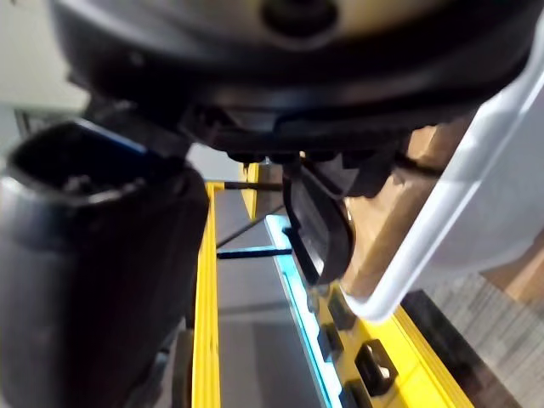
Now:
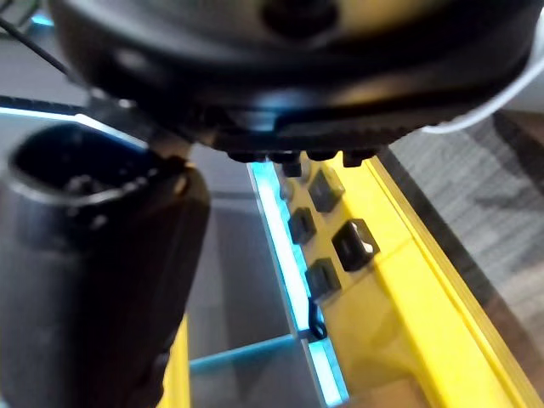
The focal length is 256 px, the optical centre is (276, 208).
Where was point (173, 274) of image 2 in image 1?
on the gripper
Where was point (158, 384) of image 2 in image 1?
on the gripper
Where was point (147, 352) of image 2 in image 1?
on the gripper
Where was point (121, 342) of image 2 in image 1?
on the gripper
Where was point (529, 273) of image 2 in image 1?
[540, 382]
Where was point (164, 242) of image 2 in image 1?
on the gripper
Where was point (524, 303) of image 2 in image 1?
out of view
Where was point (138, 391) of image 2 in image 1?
on the gripper
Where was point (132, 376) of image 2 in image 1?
on the gripper
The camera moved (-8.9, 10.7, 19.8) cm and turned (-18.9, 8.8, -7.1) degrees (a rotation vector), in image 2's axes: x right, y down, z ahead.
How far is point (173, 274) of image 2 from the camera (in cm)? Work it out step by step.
In image 1: it moves with the camera, so can't triangulate
Depth ≈ 6.7 cm
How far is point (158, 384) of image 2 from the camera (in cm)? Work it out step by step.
In image 1: it moves with the camera, so can't triangulate
Depth ≈ 7.8 cm
